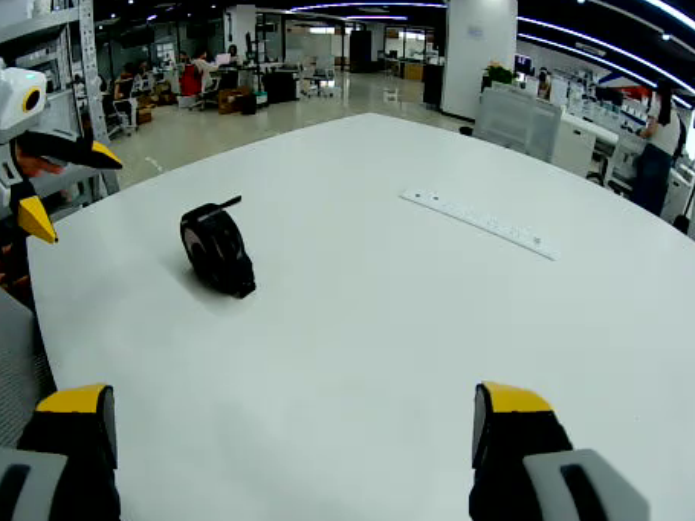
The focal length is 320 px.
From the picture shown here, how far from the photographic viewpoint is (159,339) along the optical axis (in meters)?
0.274

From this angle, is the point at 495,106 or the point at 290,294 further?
the point at 495,106

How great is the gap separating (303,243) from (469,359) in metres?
0.255

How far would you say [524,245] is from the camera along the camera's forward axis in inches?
18.29

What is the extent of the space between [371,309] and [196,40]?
6631mm

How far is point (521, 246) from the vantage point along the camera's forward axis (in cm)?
46.1

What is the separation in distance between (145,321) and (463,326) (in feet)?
1.107

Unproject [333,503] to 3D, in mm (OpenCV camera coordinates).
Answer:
(-2, 170, 180)

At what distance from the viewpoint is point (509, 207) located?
57.0cm

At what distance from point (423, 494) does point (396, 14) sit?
22.552 feet

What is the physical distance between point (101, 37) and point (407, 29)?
588.4cm

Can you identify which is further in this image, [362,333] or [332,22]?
[332,22]

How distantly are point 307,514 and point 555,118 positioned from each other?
1716 mm

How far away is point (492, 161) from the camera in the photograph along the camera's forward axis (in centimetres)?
79.5

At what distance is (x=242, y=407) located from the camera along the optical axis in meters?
0.235

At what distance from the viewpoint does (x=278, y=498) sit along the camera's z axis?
7.02 inches

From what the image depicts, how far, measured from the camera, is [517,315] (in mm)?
342

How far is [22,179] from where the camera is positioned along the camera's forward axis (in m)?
0.183

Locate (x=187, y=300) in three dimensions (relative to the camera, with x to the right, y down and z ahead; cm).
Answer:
(-17.5, 4.6, 32.4)

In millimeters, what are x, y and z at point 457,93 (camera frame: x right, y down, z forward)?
(1885, -2631, 4559)

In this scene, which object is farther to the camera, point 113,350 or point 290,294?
point 290,294

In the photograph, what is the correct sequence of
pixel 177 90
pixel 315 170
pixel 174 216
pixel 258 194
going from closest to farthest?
pixel 174 216
pixel 258 194
pixel 315 170
pixel 177 90

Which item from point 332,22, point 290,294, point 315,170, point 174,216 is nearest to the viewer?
point 290,294
